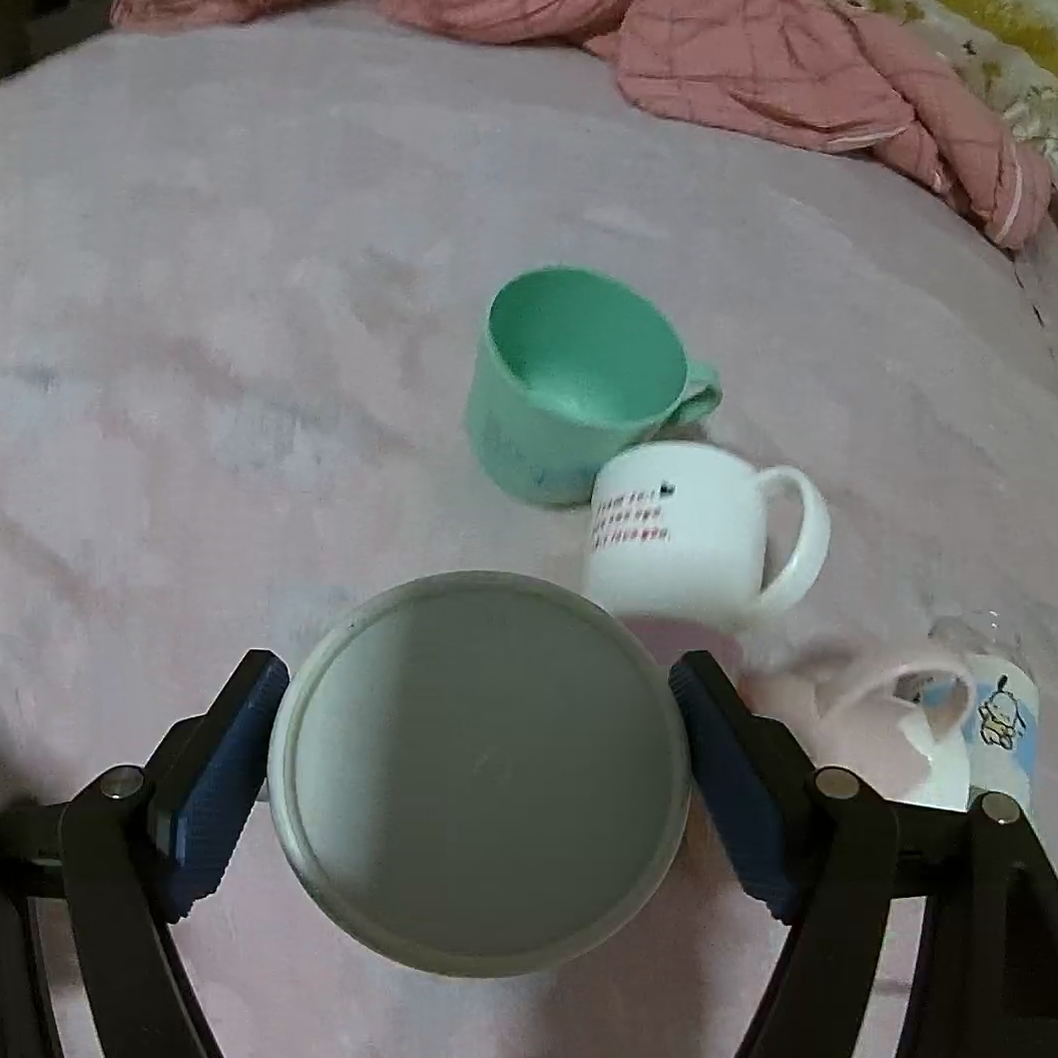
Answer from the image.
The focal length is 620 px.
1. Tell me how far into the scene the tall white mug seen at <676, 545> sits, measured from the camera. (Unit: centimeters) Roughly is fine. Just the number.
22
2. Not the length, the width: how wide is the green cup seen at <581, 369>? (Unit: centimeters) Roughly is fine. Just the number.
11
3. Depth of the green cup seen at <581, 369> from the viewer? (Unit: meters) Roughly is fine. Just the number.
0.31
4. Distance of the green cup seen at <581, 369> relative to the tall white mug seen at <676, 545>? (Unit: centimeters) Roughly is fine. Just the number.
12
